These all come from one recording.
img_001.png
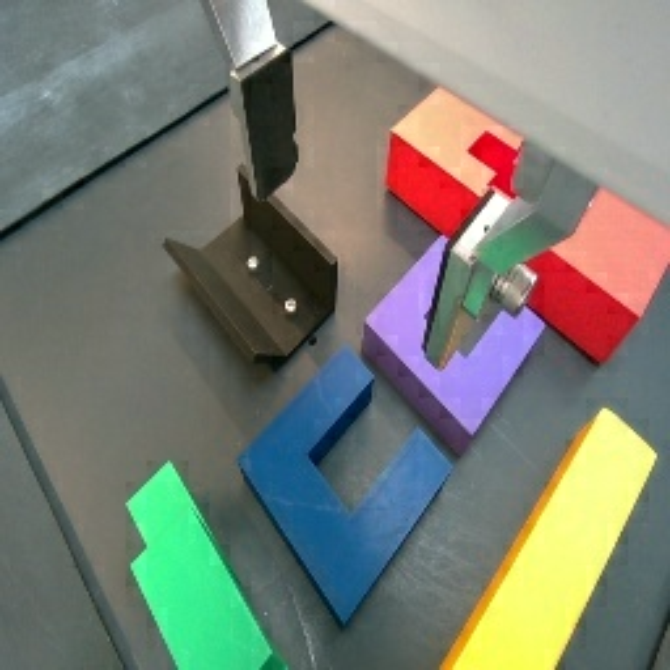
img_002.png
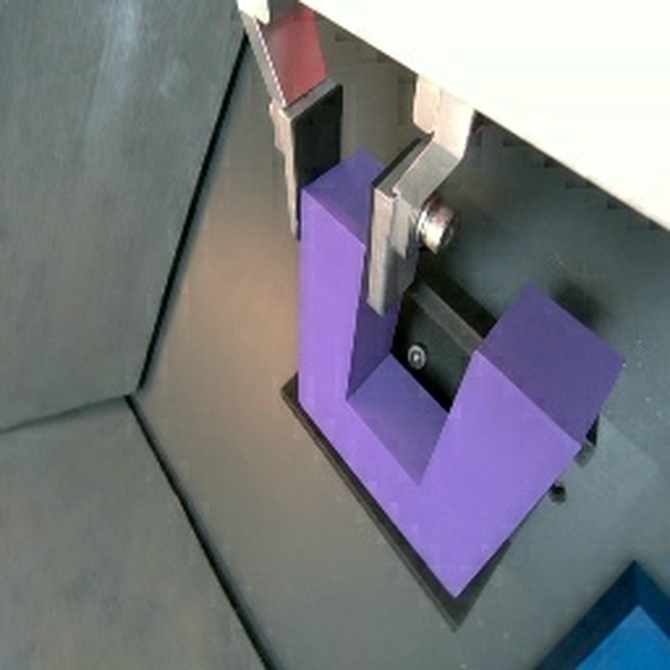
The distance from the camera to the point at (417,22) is 7.5 centimeters.
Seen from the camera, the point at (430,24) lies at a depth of 7.3 centimeters.
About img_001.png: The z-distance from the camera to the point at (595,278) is 29.9 centimeters.
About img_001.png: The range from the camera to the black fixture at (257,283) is 35.7 centimeters.
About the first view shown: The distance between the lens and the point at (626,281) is 29.8 centimeters.
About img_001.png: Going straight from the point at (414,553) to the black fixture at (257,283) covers 20.5 centimeters.
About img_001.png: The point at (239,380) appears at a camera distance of 32.3 centimeters.
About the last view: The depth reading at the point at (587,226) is 17.1 centimeters.
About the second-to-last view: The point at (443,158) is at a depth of 35.7 centimeters.
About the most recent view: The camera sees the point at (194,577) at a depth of 30.6 centimeters.
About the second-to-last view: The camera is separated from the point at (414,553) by 26.8 centimeters.
